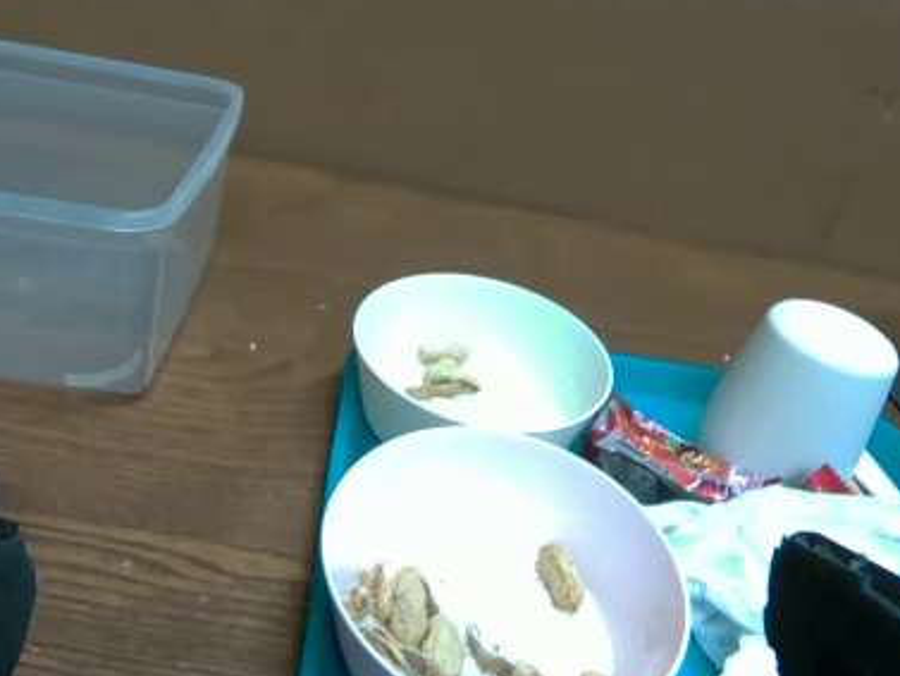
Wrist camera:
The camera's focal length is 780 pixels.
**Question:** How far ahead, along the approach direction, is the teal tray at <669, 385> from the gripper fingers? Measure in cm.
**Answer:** 28.9

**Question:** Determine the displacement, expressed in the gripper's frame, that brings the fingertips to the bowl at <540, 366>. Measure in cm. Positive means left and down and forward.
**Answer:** (-7.0, 13.6, 26.6)

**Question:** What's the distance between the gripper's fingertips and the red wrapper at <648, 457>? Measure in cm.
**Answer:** 27.1

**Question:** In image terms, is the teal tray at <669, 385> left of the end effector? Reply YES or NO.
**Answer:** NO

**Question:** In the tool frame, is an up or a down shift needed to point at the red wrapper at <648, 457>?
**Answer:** down

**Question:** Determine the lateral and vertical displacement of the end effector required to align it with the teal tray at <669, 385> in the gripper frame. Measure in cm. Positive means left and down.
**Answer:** (-14.7, 16.3)

